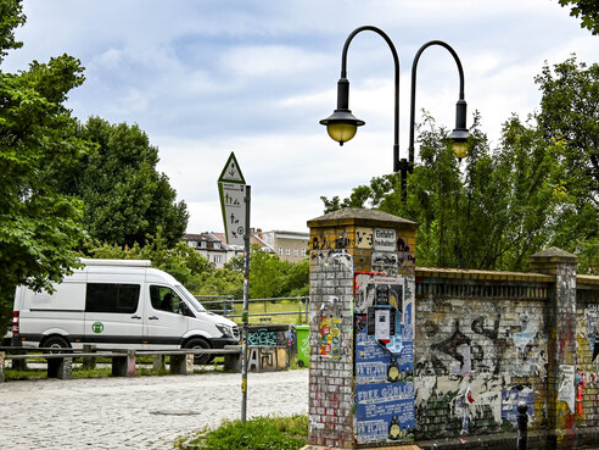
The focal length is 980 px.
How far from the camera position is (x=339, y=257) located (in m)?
10.2

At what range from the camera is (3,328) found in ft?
85.7

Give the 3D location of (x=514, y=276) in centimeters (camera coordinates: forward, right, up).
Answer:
(1175, 257, -61)

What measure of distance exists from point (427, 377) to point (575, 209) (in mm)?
8861

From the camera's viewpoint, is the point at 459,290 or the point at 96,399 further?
the point at 96,399

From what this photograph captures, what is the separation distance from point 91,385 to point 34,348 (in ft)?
21.4

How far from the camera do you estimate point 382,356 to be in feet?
33.5

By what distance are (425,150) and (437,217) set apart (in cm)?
183

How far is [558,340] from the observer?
12.0m

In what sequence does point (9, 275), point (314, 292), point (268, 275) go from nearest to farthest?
point (314, 292)
point (9, 275)
point (268, 275)

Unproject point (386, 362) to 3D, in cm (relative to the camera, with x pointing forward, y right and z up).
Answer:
(1021, 91, -143)

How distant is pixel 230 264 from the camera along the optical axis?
75131 mm

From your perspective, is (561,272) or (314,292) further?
(561,272)

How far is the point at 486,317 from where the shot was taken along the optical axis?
37.7ft

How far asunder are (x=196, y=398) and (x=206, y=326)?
848 centimetres

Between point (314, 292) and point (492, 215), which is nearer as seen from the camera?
point (314, 292)

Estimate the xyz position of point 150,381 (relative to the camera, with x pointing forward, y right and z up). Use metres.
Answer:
(21.85, -3.32, -3.47)

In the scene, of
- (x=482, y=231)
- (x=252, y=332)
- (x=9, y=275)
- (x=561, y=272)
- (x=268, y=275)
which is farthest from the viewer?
(x=268, y=275)

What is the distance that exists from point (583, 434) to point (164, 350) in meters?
12.9

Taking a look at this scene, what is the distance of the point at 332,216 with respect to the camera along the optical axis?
1029cm

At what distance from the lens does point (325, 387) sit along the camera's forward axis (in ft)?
33.3

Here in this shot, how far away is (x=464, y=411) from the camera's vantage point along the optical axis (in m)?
11.1

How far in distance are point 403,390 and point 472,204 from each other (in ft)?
21.9
